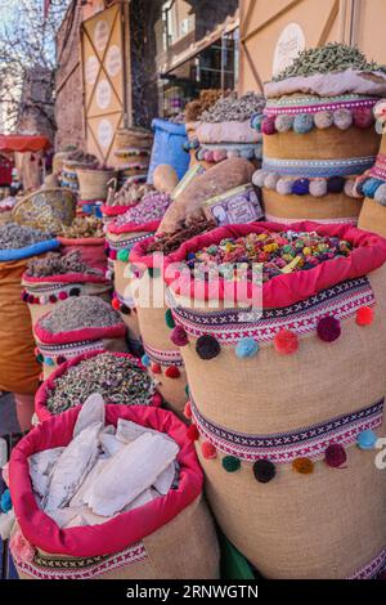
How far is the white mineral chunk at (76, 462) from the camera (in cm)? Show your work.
Opposite edges: (101, 423), (44, 510)
True size: about 20.0 cm
Size in pixels = sqrt((101 - 44)^2 + (510 - 423)^2) = 104 px
Focal length: about 520 px
Distance = focal length * true size / size in pixels = 520 * 20.0 / 104 = 100.0 cm
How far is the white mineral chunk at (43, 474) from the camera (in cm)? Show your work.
Opposite edges: (62, 446), (39, 499)
True size: about 11.5 cm
Size in pixels = sqrt((62 - 39)^2 + (499 - 446)^2) = 58 px
Distance = focal length * true size / size in pixels = 520 * 11.5 / 58 = 103.1 cm
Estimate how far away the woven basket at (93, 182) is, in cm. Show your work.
Opposite edges: (76, 174), (114, 174)
True size: about 25.9 cm
Size in pixels = 114 - 76 = 38 px
Distance = focal length * true size / size in pixels = 520 * 25.9 / 38 = 354.4 cm
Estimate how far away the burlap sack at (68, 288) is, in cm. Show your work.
Opposite edges: (29, 308), (111, 282)
True size: about 34.8 cm
Size in pixels = sqrt((111 - 29)^2 + (308 - 282)^2) = 86 px
Distance = focal length * true size / size in pixels = 520 * 34.8 / 86 = 210.4 cm
